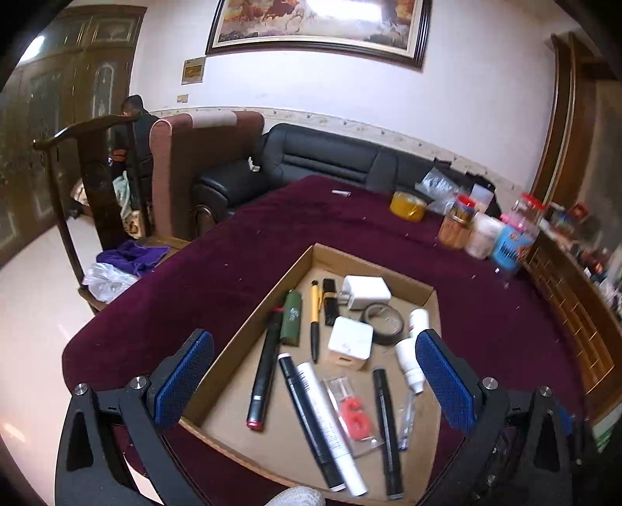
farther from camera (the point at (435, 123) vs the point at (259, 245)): point at (435, 123)
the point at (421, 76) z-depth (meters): 1.192
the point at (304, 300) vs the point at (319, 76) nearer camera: point at (304, 300)
